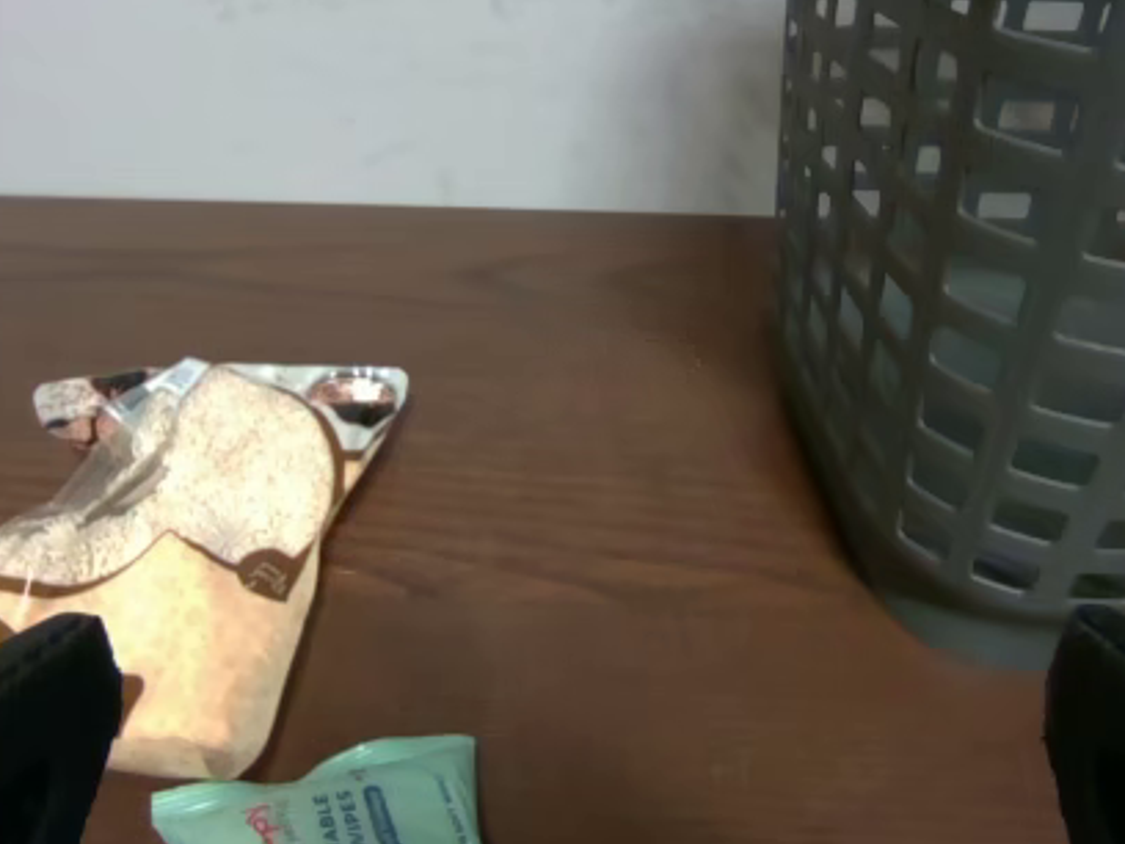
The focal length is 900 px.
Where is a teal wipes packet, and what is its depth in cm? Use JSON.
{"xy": [387, 795], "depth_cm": 22.6}
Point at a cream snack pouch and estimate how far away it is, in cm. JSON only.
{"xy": [166, 544], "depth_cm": 31.0}
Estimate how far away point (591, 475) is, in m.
0.38
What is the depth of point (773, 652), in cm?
30.6
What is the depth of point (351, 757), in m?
0.25
